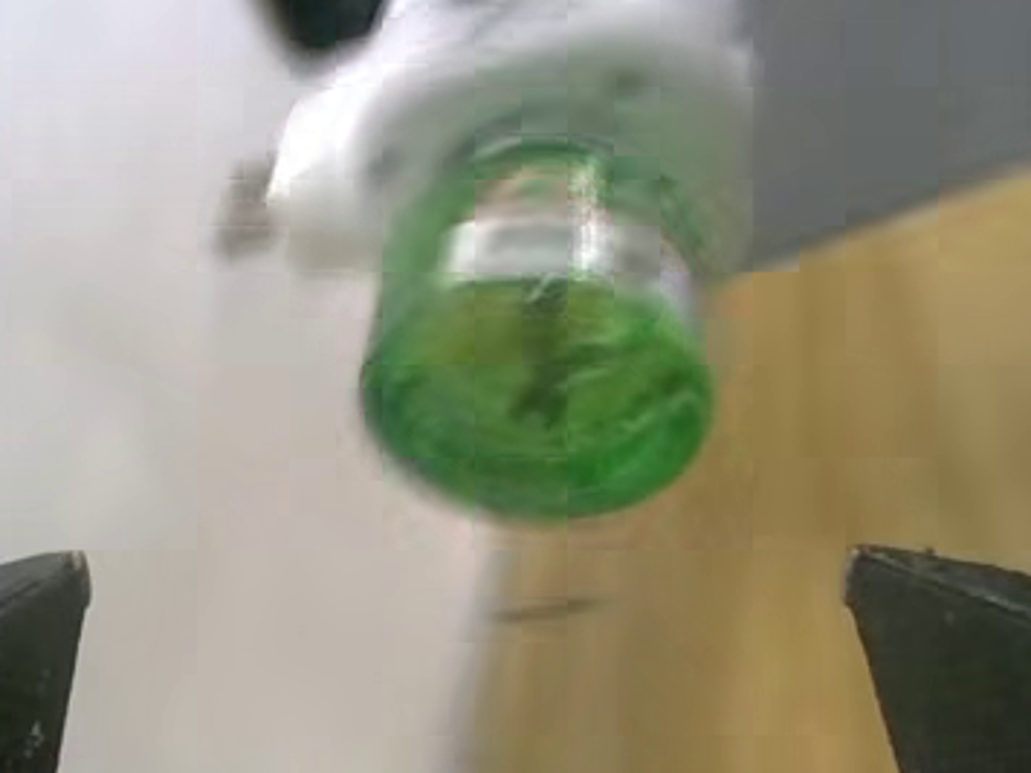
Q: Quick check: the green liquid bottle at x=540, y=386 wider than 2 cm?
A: yes
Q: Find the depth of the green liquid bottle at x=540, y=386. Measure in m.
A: 0.124
